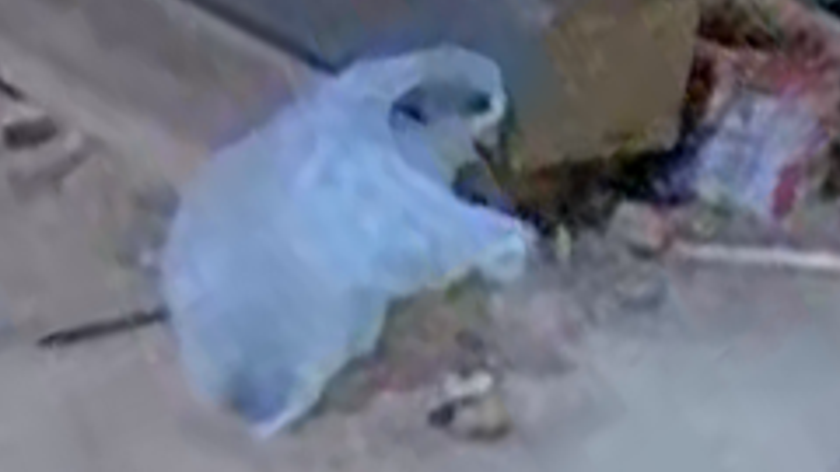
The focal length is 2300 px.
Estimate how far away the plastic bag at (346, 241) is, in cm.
102.7
